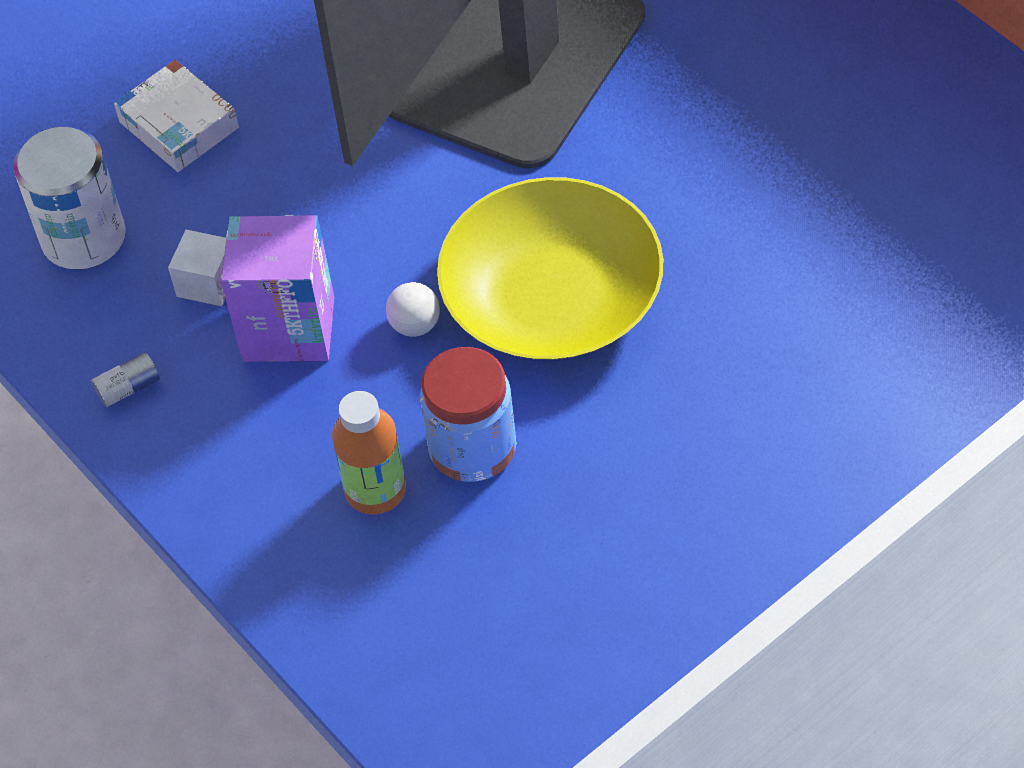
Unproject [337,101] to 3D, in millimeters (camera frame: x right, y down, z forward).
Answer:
(-135, -219, 1945)

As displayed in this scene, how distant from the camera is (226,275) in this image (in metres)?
1.993

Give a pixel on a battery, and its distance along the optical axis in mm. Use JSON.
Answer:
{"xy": [125, 379], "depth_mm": 2053}

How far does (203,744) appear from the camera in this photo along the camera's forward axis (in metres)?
2.657

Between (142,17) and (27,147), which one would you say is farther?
(142,17)

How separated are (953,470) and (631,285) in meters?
0.426

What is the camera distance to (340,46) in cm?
190.5

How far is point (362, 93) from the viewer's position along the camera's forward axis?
6.473 ft

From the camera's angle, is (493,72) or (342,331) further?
(493,72)

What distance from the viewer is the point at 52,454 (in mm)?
2877

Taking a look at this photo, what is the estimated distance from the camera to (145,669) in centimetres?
271.2

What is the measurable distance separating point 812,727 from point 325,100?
74.7 cm

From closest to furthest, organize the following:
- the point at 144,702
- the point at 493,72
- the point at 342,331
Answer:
1. the point at 342,331
2. the point at 493,72
3. the point at 144,702

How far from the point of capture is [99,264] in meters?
2.146

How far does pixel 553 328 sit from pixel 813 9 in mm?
419

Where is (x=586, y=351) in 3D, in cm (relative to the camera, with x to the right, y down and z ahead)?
(6.0, -2.6, 202.1)

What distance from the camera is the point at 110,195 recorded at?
2.110 metres

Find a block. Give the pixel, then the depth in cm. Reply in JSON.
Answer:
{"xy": [199, 268], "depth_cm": 209.0}

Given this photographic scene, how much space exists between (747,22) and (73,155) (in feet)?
2.028
